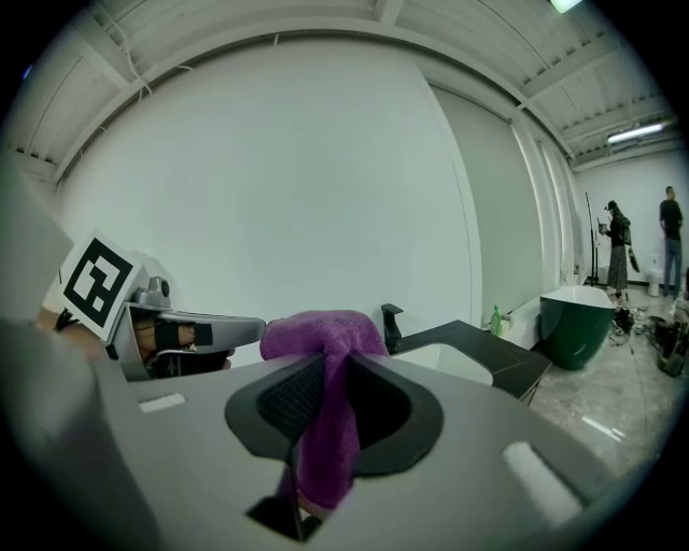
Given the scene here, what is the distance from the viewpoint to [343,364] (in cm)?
10.2

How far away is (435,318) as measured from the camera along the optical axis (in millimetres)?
715

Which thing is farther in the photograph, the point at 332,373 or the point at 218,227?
the point at 218,227

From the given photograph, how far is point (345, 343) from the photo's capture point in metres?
0.11

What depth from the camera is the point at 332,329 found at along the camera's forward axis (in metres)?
0.11

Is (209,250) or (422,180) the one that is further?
(422,180)

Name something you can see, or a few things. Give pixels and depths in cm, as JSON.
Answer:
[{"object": "faucet", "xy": [391, 323], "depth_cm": 59.1}, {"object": "cloth", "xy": [323, 336], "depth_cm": 10.7}]

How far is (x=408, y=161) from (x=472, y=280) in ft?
2.24

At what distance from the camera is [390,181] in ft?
2.13

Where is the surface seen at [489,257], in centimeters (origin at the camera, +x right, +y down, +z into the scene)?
(107.6, -11.5, 97.3)

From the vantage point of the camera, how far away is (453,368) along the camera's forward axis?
1.635ft

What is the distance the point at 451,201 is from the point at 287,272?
84.1 cm

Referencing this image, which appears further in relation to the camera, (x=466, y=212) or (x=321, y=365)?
(x=466, y=212)

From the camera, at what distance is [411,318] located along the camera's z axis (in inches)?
27.38

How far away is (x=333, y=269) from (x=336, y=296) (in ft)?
0.35

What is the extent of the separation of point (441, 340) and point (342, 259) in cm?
54.5

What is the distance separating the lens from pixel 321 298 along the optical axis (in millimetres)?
634

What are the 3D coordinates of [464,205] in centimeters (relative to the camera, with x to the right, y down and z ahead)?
(62.9, -35.8, 70.4)
